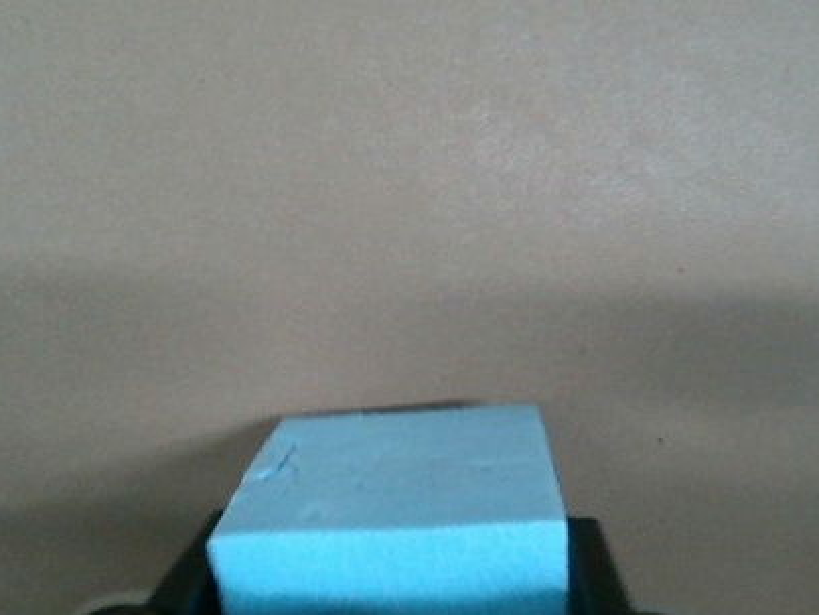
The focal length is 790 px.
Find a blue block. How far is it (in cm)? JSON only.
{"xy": [388, 544], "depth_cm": 12.5}
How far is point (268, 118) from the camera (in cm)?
17.8
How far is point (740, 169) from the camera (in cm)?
20.7
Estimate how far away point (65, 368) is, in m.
0.17
